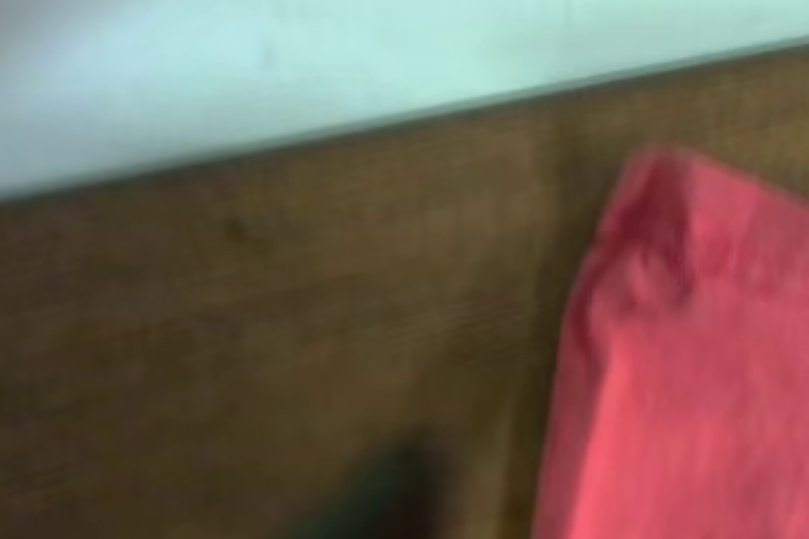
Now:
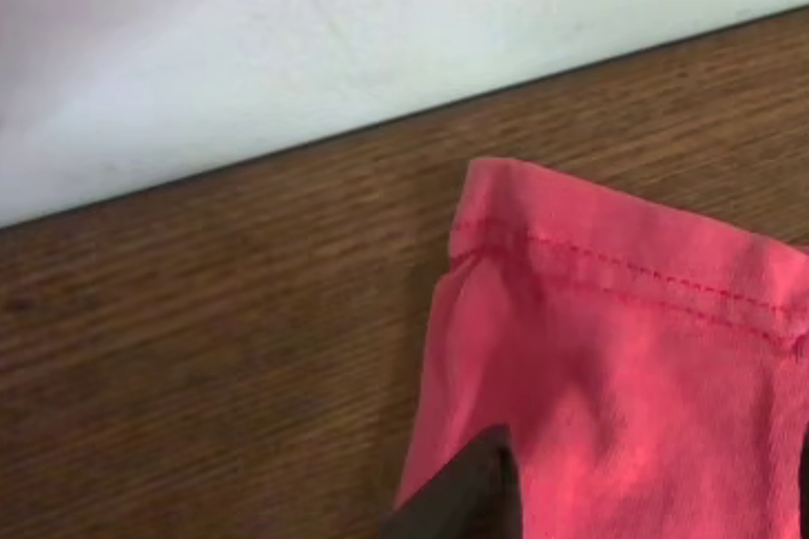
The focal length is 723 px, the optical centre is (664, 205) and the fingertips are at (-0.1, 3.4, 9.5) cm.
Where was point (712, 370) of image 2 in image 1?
out of view
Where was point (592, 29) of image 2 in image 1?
[772, 19]
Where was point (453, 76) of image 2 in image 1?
[641, 51]
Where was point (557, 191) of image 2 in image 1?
[718, 184]
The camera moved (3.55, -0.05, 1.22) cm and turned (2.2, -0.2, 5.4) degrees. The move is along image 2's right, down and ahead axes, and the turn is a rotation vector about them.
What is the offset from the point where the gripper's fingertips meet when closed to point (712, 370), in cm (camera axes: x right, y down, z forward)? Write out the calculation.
In image 1: out of view, so can't triangulate
Estimated depth ≈ 14.2 cm
Right of the camera = (x − centre x) × depth / focal length = (712 − 664) × 14.2 / 723 = 0.9 cm
Down from the camera = (y − centre y) × depth / focal length = (370 − 205) × 14.2 / 723 = 3.2 cm
Offset = (right, down, depth) − fingertips = (0.9, 3.2, 14.2) − (-0.1, 3.4, 9.5) = (1.0, -0.2, 4.7) cm
Is that point where the fingertips would close? no
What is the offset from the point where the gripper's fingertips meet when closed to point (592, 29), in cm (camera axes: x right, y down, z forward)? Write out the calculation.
In image 1: (772, 19)
Lens distortion: small
Corrected for the turn = (772, 19) rotated by (-2.2, 0.2, -5.4) degrees = (757, 39)
Parallax in x = 757 − 592 = 165 px
Pixels from centre = 757 − 664 = 93 px
Depth = (focal length × move right − pixels from centre × move ahead) / parallax = (723 × 3.55 − 93 × 1.22) / 165 = (2566.65 − 113.46) / 165 = 2453.19 / 165 = 14.9 cm
Right of the camera = (x − centre x) × depth / focal length = (592 − 664) × 14.9 / 723 = -1.5 cm
Down from the camera = (y − centre y) × depth / focal length = (29 − 205) × 14.9 / 723 = -3.6 cm
Offset = (right, down, depth) − fingertips = (-1.5, -3.6, 14.9) − (-0.1, 3.4, 9.5) = (-1.4, -7.0, 5.4) cm
Is that point where the fingertips would close? no
